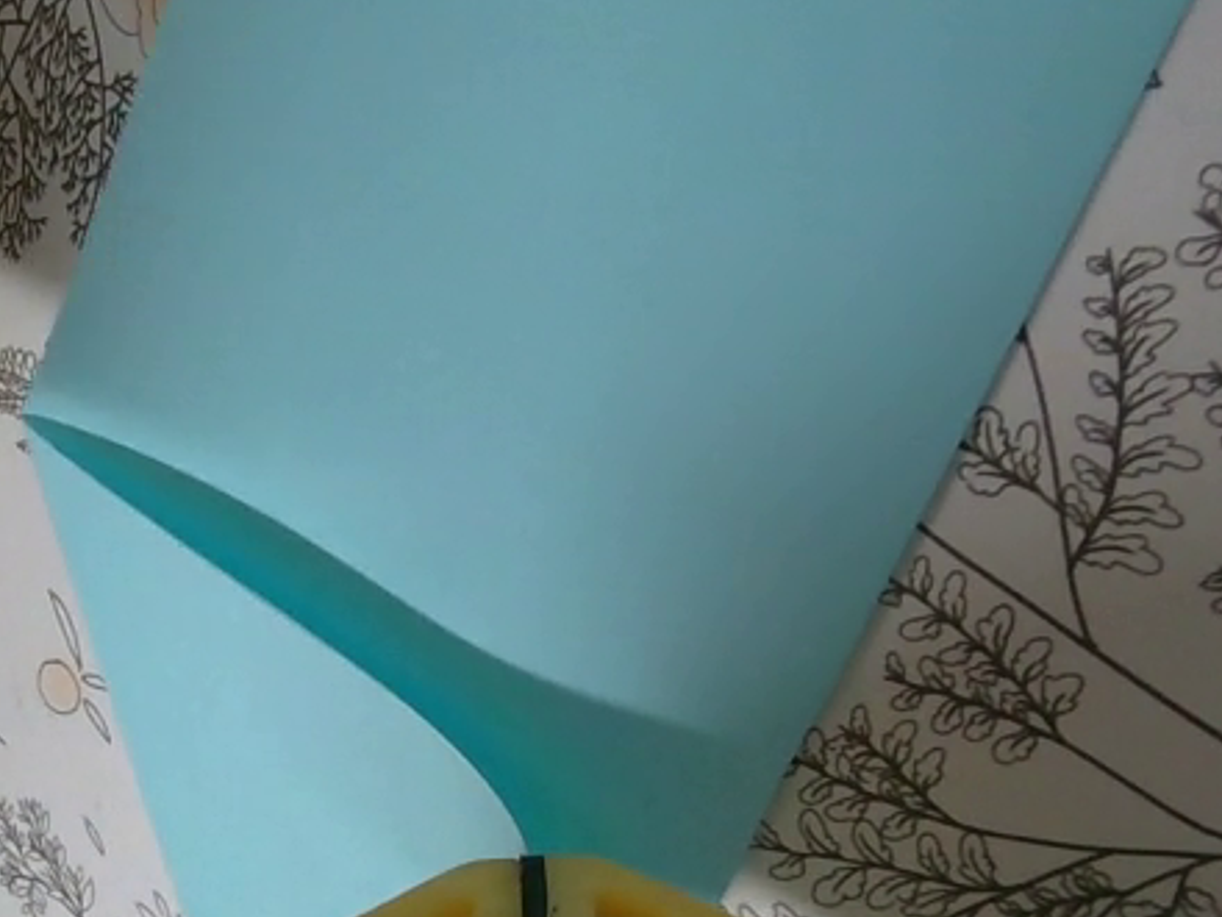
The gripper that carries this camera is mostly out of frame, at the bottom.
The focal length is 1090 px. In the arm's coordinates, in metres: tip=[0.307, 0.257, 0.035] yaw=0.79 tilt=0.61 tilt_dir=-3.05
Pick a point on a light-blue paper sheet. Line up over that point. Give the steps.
Light-blue paper sheet: pixel (587, 212)
Where the gripper would land: (626, 835)
Offset right in the image ~ -0.003 m
Offset up in the image ~ 0.062 m
Image right, in the arm's axes = (cos(yaw), sin(yaw)) = (cos(0.79), sin(0.79)) = (0.704, 0.710)
Image up, in the arm's axes = (-sin(yaw), cos(yaw)) = (-0.710, 0.704)
Move = offset right * image right + offset up * image up = -0.003 * (0.704, 0.710) + 0.062 * (-0.710, 0.704) = (-0.046, 0.042) m
New position = tip + move = (0.307, 0.257) + (-0.046, 0.042) = (0.261, 0.299) m
Length of the move = sqrt((-0.046)**2 + 0.042**2) = 0.062 m
Already lined up (within 0.02 m)? 0.062 >= 0.02, so no
